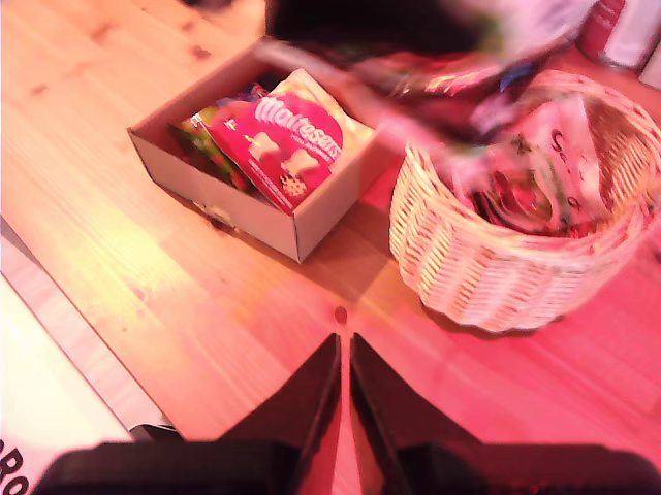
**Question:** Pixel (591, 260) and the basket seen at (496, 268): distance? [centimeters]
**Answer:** 5.4 cm.

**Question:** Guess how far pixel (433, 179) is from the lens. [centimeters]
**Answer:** 31.3 cm.

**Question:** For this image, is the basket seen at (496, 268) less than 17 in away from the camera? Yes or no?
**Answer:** Yes.

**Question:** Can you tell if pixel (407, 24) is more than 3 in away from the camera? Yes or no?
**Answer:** Yes.

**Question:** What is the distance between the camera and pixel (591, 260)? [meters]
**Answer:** 0.280 m.

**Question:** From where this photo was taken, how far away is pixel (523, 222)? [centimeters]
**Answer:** 40.8 cm.

